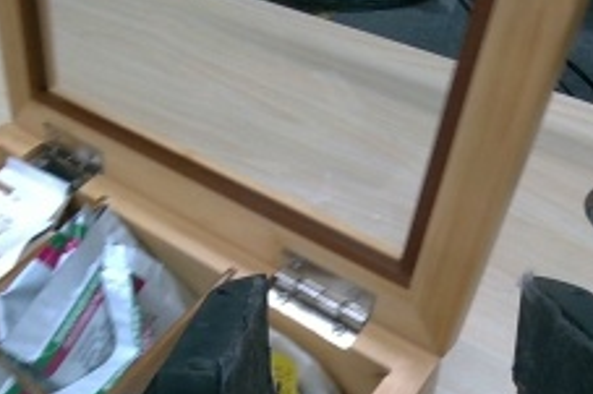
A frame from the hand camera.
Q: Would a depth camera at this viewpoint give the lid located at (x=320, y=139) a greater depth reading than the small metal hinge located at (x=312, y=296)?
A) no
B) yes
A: B
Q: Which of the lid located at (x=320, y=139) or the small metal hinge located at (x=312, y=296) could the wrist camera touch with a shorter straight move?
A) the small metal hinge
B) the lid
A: A
